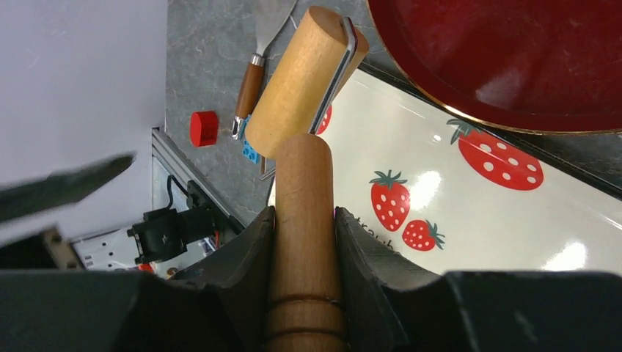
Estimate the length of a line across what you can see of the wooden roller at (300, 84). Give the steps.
Actual span ≈ 3.2 cm
Endpoints: (275, 72), (322, 95)
Apparent span = √((322 − 275)² + (95 − 72)²) = 52 px
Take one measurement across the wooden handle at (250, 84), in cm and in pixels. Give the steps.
Actual span ≈ 7.6 cm
Endpoints: (241, 118), (256, 65)
Apparent span = √((256 − 241)² + (118 − 65)²) = 55 px
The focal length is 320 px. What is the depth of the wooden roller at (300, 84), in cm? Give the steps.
Depth = focal length × actual span / apparent span = 320 × 3.2 / 52 = 19.7 cm
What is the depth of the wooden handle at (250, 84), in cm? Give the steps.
Depth = focal length × actual span / apparent span = 320 × 7.6 / 55 = 44.2 cm
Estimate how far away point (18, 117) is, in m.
0.580
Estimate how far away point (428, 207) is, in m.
0.299
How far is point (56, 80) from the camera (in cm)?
58.8
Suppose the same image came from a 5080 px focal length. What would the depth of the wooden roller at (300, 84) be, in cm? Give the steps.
Depth = focal length × actual span / apparent span = 5080 × 3.2 / 52 = 312.6 cm
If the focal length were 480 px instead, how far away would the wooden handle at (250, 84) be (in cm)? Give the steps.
Depth = focal length × actual span / apparent span = 480 × 7.6 / 55 = 66.3 cm
